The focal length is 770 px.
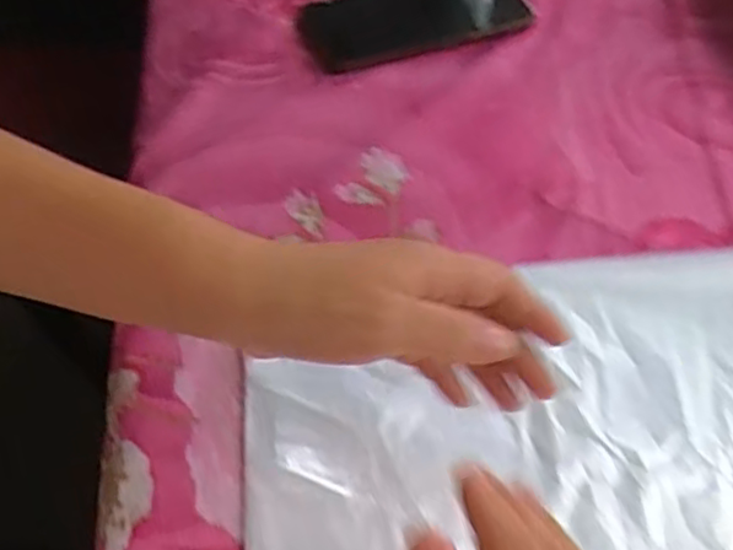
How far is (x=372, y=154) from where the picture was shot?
0.49 metres

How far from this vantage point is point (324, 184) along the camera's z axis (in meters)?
0.47

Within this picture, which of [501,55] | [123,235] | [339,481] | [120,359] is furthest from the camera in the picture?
[501,55]

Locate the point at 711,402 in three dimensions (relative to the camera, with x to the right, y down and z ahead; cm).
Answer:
(17.4, 6.4, 39.8)

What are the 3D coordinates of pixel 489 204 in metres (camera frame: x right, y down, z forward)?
(0.074, -0.043, 0.468)

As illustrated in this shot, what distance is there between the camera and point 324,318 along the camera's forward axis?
0.27 meters

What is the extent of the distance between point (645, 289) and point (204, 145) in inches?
10.99

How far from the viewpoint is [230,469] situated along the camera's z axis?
0.37m

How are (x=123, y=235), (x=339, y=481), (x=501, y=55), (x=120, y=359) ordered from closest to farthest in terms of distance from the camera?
(x=123, y=235) → (x=339, y=481) → (x=120, y=359) → (x=501, y=55)

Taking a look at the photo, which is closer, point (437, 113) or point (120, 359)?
point (120, 359)

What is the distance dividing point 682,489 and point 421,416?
0.414 feet

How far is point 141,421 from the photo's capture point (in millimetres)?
386

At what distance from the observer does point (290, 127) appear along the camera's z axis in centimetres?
50.7

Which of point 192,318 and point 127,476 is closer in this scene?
point 192,318

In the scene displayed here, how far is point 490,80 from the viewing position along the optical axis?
53.5 cm

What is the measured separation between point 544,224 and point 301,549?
0.24 meters

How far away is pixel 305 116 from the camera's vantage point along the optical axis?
513 mm

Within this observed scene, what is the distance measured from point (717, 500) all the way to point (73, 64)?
31.48 inches

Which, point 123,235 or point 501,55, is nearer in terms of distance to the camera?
point 123,235

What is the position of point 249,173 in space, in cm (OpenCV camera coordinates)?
(-7.4, -6.4, 48.1)

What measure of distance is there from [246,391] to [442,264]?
0.14 m

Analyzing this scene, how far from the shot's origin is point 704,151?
0.51 meters

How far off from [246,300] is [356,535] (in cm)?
13.8
